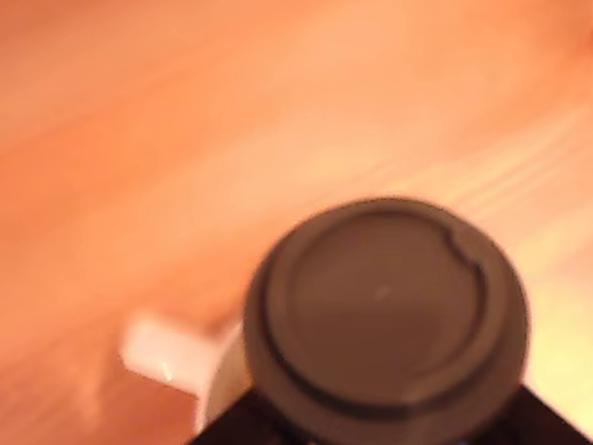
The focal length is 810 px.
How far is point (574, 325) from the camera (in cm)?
28.1
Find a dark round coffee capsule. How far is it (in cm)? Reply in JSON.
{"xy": [386, 316], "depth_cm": 8.7}
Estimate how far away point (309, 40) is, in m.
0.313
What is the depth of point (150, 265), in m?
0.284
